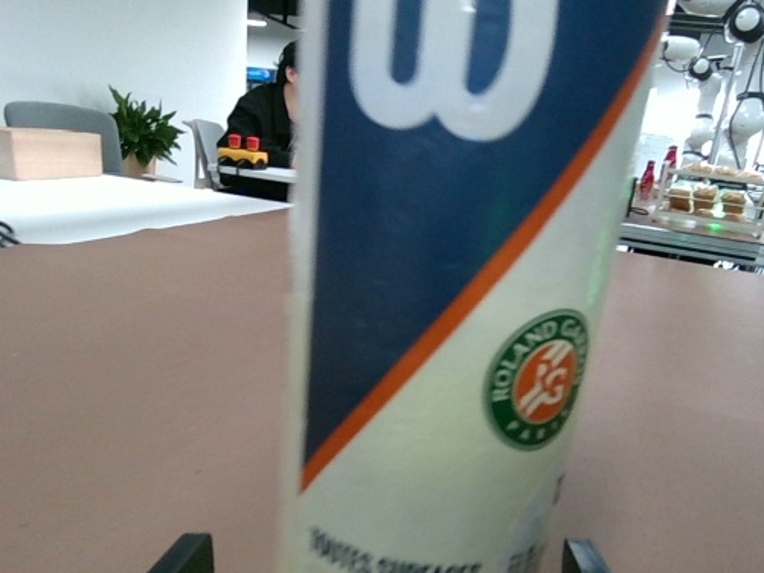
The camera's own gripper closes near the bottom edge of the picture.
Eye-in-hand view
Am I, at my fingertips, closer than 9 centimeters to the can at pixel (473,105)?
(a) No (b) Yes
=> a
